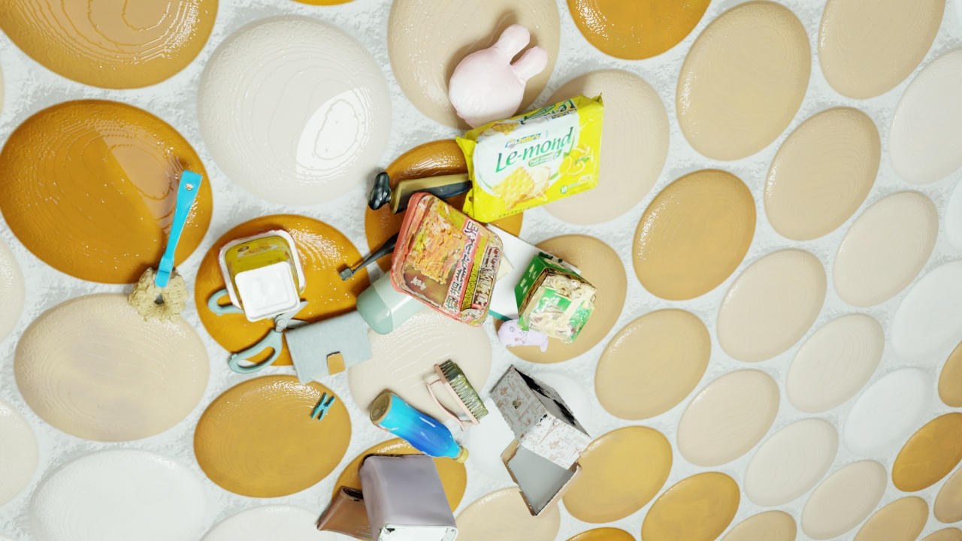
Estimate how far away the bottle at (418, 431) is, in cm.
127.4
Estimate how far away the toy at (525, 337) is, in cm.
125.1
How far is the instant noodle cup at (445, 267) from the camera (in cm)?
106.4
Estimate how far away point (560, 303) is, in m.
1.131
